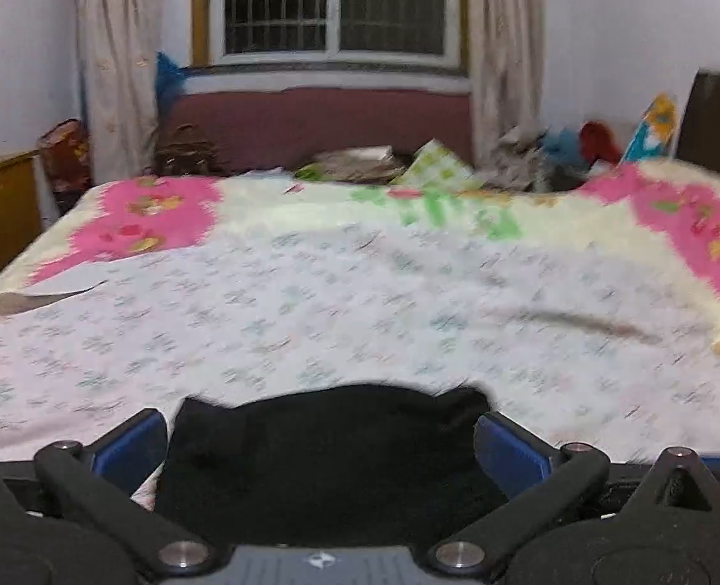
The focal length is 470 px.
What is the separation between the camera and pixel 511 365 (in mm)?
510

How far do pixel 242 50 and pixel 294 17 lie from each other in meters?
0.316

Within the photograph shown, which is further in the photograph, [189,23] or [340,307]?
[189,23]

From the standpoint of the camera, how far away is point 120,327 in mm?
532

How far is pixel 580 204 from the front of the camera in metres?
1.050

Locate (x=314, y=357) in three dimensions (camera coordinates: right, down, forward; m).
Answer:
(-0.049, 0.070, 0.505)

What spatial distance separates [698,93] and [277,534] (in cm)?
175.9

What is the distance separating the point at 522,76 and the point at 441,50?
0.471 metres

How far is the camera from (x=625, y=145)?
5.353ft

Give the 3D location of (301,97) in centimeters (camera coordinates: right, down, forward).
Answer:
(-24.8, -87.1, 196.0)

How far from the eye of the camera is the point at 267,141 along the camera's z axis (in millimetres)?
2008

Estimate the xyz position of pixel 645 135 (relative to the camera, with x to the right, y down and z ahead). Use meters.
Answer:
(1.120, -0.608, 1.514)

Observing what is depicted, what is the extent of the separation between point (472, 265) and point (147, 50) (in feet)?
6.233

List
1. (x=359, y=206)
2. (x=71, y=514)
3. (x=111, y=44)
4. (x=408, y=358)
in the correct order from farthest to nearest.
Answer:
1. (x=111, y=44)
2. (x=359, y=206)
3. (x=408, y=358)
4. (x=71, y=514)

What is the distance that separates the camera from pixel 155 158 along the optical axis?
1.860 metres

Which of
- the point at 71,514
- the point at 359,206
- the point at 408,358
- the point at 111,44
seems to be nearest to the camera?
the point at 71,514

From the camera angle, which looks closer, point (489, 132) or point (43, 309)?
point (43, 309)

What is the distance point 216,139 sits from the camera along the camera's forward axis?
1989mm

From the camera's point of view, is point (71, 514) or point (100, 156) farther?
point (100, 156)

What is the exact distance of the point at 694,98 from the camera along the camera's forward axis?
4.011 feet

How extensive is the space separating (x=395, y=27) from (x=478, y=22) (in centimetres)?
45.6

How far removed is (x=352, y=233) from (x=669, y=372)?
541mm

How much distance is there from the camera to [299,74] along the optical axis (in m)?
1.994
